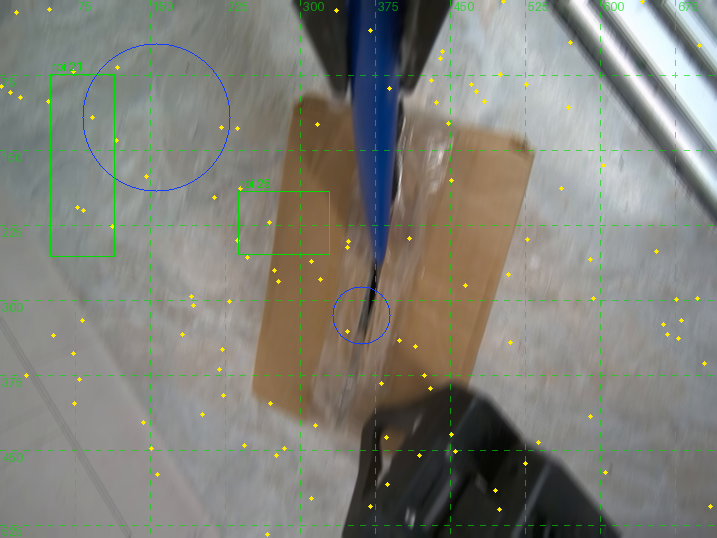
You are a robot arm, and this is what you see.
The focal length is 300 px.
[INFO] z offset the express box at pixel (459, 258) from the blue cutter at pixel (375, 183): 6cm.
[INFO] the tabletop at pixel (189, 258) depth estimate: 43cm.
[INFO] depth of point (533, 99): 25cm.
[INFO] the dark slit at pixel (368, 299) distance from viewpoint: 17cm.
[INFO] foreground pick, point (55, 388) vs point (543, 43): Point (543, 43).
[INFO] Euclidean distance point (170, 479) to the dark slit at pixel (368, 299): 55cm.
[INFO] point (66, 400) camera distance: 48cm.
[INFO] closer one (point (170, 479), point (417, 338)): Point (417, 338).
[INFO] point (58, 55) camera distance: 44cm.
